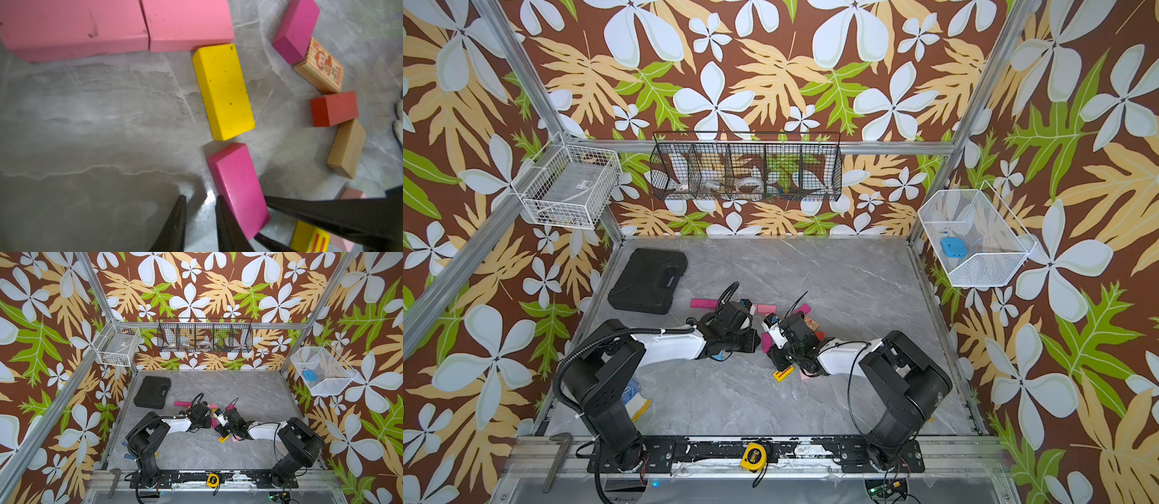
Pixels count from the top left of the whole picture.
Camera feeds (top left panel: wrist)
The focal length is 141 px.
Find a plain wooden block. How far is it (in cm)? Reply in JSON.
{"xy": [346, 147], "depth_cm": 15.5}
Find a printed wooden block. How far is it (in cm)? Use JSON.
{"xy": [320, 65], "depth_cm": 14.1}
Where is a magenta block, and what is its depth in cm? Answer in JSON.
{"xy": [238, 187], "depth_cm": 9.8}
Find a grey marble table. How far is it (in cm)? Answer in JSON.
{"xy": [87, 112], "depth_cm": 8.1}
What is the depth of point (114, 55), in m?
0.087
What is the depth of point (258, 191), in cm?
10.5
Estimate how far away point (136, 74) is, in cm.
9.1
